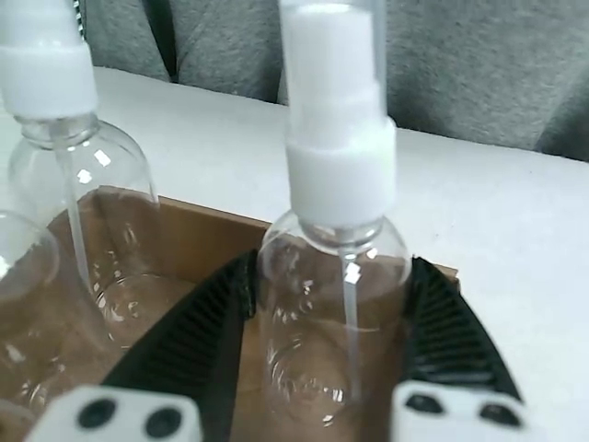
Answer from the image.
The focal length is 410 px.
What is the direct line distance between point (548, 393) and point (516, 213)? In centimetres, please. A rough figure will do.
11 cm

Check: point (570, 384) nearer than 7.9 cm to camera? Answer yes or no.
no

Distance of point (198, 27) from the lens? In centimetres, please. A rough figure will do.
30 cm

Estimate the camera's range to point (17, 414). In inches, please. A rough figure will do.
6 in

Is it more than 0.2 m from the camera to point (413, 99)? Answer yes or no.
yes

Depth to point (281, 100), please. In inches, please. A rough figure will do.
13 in

